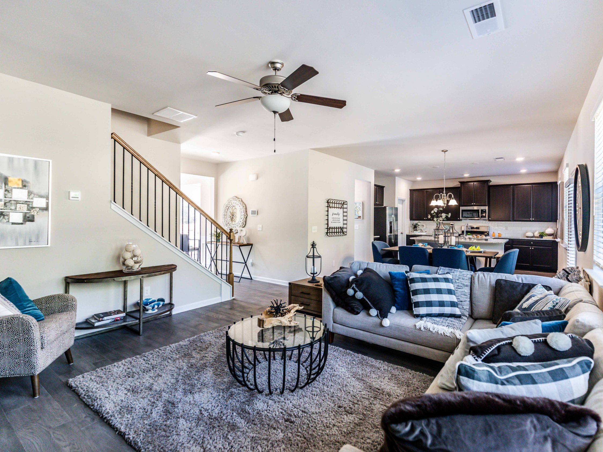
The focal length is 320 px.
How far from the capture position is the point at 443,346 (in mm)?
2524

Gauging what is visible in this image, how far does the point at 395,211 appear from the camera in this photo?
29.3ft

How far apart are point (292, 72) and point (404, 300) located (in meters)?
2.36

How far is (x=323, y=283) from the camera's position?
10.3 feet

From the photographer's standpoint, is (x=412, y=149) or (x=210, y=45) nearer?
(x=210, y=45)

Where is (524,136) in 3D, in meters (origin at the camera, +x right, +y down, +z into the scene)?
(3.42, -1.37, 4.80)

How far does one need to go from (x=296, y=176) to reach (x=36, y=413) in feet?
15.6

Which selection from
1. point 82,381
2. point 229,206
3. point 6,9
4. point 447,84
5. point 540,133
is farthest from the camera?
point 229,206

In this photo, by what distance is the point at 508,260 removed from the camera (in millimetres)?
4230

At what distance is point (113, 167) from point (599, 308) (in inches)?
208

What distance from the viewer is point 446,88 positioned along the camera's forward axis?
10.2 ft

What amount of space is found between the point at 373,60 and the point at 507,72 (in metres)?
1.25

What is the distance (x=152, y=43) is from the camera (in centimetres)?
241

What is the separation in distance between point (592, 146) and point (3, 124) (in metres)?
5.52

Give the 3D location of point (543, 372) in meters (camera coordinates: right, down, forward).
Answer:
(0.84, 0.51, 1.08)

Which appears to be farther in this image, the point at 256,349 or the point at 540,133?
the point at 540,133

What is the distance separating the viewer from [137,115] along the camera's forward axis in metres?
4.74

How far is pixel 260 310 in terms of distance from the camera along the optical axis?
4440 millimetres

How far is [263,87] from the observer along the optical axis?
267cm

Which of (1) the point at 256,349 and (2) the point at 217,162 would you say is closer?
(1) the point at 256,349

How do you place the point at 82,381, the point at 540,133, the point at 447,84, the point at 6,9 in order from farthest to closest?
the point at 540,133 → the point at 447,84 → the point at 82,381 → the point at 6,9

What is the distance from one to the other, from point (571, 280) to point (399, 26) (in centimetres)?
279

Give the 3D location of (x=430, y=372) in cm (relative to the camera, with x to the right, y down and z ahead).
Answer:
(107, 122, 261)
